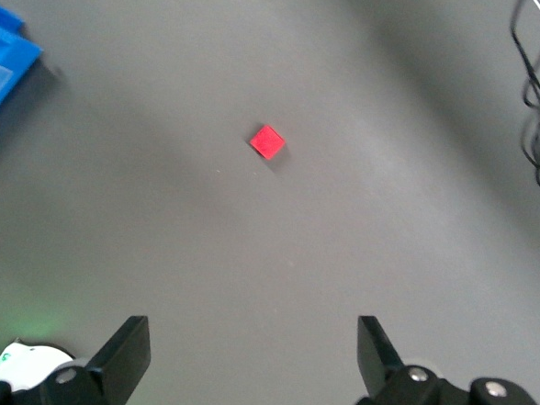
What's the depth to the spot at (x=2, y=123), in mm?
580 mm
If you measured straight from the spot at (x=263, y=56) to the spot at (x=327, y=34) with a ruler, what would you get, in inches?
3.9 in
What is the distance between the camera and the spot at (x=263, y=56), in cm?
53.3 cm
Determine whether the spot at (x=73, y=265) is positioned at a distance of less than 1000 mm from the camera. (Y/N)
Y
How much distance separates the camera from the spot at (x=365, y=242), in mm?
571 mm
